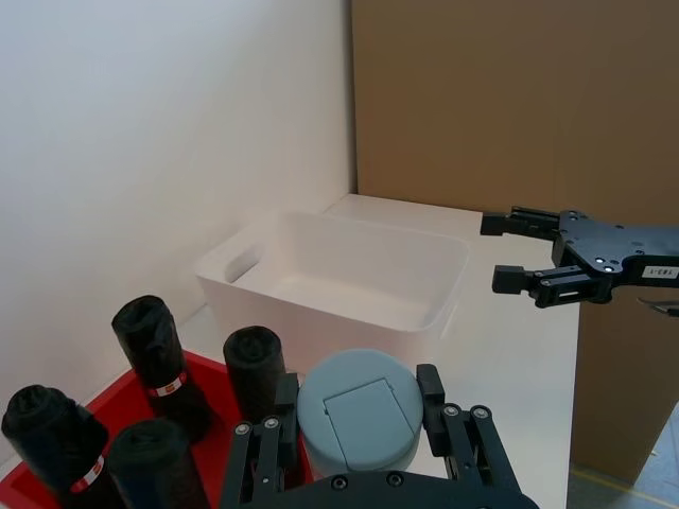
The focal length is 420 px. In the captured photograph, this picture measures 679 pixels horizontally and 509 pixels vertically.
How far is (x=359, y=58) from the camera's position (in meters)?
0.82

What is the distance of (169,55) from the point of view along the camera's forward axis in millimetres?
492

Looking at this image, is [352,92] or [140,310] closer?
[140,310]

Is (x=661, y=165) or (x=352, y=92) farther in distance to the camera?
(x=352, y=92)

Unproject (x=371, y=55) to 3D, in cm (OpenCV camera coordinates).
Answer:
(5.8, -37.7, 80.8)

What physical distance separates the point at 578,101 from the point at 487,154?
16.8 cm

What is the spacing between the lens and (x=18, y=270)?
38.8 cm

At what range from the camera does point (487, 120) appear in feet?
2.49

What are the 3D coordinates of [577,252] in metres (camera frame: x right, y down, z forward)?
(0.156, 0.002, 0.276)

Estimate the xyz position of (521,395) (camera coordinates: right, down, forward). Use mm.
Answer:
(195, 158, 452)

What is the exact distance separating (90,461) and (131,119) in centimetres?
34.6

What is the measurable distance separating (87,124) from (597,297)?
47.8cm

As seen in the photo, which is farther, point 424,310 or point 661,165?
point 661,165

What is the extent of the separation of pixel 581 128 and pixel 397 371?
692 millimetres

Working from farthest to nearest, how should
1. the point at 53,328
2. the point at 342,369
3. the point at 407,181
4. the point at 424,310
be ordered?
the point at 407,181 > the point at 424,310 > the point at 53,328 > the point at 342,369

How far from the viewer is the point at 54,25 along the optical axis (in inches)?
15.02

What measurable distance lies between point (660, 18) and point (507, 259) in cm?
40.1

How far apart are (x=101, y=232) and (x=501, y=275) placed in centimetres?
41.2

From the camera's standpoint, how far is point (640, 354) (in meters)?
0.85

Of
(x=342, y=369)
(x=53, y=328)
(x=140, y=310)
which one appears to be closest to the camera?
(x=342, y=369)

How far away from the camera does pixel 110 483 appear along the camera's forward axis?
0.31 metres

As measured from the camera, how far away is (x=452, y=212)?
851mm

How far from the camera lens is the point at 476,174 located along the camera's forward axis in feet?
2.66
